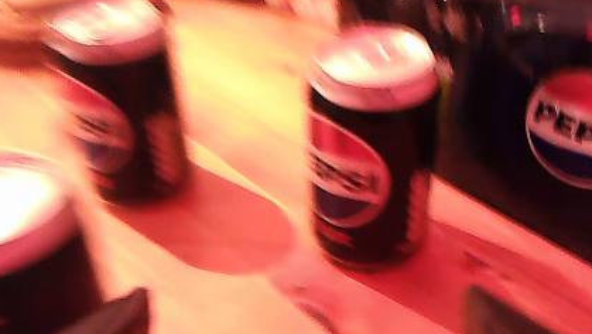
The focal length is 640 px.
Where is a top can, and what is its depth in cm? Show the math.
Position in the image: (377, 68)
Edge pixels: (314, 68), (437, 68)
Apparent size = 437 - 314 = 123 px
Physical size: about 5.6 cm
Distance = focal length * physical size / apparent size = 640 * 5.6 / 123 = 29.1 cm
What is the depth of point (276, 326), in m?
0.317
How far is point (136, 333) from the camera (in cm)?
11.8
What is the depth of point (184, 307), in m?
0.330
